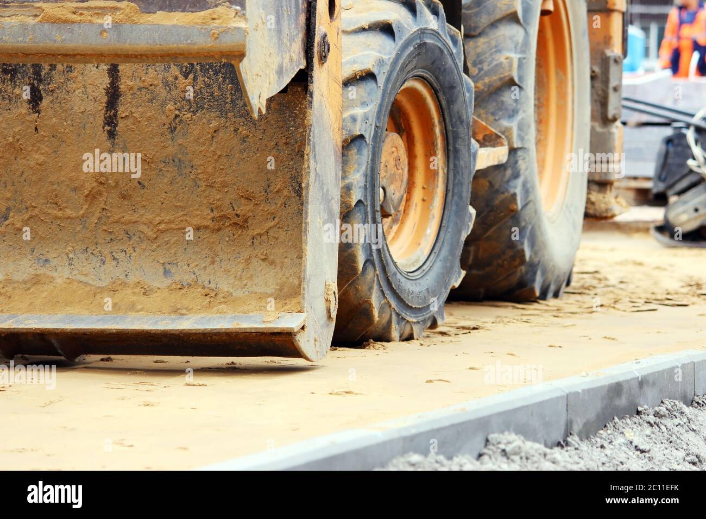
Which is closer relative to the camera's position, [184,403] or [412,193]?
[184,403]

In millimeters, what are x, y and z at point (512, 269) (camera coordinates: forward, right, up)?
(5582, 823, -49)

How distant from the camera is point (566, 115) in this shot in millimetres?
6410

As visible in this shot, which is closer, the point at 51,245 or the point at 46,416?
the point at 46,416

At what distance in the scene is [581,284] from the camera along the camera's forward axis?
7.02 meters

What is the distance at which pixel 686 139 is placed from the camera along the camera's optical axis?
35.3 ft

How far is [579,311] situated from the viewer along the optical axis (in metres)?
5.52

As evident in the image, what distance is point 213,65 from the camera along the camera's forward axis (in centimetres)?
383

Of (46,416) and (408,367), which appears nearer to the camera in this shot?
(46,416)

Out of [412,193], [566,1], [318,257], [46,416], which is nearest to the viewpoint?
[46,416]

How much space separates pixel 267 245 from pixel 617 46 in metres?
4.13

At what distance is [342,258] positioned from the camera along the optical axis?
372 centimetres

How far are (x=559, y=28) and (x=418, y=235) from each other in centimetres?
233

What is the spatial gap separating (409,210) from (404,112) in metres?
0.41

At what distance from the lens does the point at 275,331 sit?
10.7 feet

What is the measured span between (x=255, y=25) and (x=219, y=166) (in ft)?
2.88

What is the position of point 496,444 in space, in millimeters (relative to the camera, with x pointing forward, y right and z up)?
(2561, 340, -438)

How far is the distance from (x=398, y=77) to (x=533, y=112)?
162 centimetres

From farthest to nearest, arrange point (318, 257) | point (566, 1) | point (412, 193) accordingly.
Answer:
point (566, 1) → point (412, 193) → point (318, 257)

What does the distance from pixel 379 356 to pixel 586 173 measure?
10.5ft

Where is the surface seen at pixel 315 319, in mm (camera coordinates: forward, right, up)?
(3445, -118, -191)

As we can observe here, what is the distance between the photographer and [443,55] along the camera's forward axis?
4.35 m

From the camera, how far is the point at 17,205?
12.8 feet
